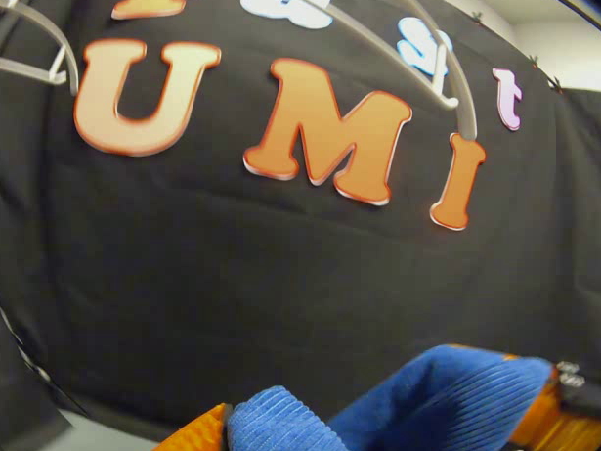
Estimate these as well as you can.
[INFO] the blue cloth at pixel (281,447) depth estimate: 8.1 centimetres.
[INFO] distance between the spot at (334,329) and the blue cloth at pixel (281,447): 75.2 centimetres.
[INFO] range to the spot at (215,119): 59.0 centimetres.
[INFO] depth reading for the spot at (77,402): 66.0 centimetres.
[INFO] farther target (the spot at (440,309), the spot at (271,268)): The spot at (440,309).
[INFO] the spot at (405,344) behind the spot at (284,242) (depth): 17.3 centimetres.
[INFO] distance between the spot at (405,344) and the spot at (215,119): 86.2 centimetres.
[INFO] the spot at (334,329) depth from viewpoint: 79.1 centimetres.
